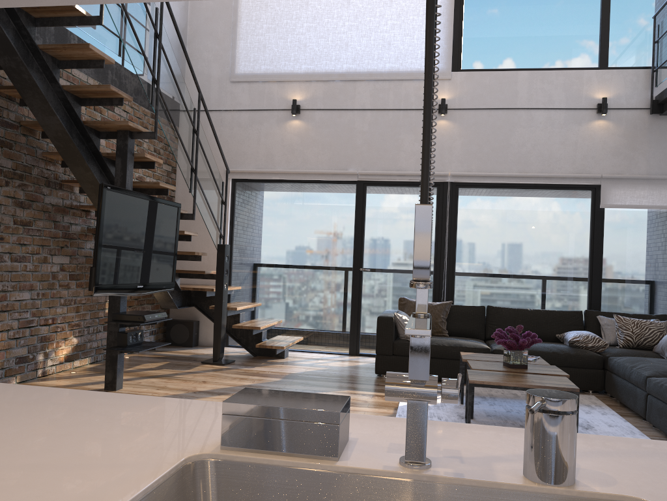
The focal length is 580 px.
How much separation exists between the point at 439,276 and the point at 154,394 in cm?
350

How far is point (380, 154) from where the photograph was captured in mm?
6697

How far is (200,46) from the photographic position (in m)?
7.10

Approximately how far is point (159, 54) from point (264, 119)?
8.30ft

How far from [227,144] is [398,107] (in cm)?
210

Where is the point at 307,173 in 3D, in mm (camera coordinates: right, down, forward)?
(-311, -1014, 6801)

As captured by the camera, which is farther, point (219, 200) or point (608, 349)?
point (219, 200)

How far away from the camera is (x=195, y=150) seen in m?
5.24

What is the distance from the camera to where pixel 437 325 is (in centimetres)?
584

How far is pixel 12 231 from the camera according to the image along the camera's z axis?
4.39m

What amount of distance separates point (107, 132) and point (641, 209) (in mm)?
5438

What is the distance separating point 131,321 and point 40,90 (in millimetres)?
1708

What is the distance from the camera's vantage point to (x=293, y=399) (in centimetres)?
100

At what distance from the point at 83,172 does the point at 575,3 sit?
548 cm

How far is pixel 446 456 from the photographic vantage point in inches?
38.7

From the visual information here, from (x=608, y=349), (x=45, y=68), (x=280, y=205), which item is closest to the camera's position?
(x=45, y=68)

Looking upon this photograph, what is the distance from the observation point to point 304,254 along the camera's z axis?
22.6 feet

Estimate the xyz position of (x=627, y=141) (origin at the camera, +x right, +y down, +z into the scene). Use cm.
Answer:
(318, -128, 624)

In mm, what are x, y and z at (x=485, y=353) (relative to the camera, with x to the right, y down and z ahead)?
(1385, 853, 5258)

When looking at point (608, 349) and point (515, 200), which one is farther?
point (515, 200)

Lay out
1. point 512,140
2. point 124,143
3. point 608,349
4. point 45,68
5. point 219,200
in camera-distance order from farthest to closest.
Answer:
point 512,140, point 219,200, point 608,349, point 124,143, point 45,68

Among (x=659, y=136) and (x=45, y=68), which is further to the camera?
(x=659, y=136)

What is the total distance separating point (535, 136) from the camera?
641 centimetres
